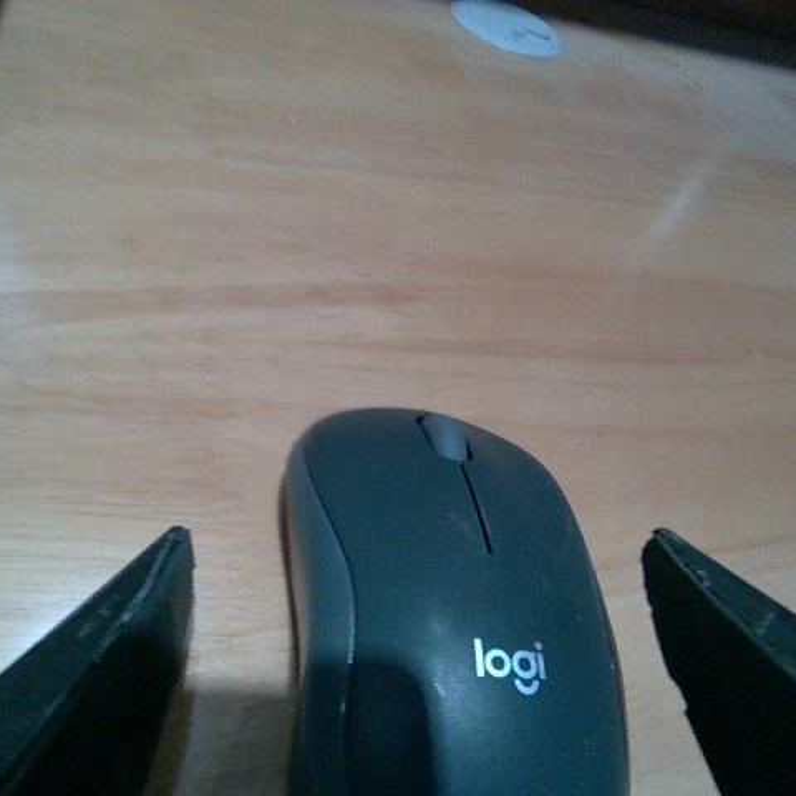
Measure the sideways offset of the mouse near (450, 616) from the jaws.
Right by 0.7 centimeters.

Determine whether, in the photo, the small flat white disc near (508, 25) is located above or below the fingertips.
Above.

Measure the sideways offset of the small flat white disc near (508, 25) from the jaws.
Right by 8.0 centimeters.

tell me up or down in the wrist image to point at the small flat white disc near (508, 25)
Up.

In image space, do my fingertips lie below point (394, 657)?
No.

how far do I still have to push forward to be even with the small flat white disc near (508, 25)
38.0 centimeters.

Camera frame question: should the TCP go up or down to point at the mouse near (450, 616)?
Down.

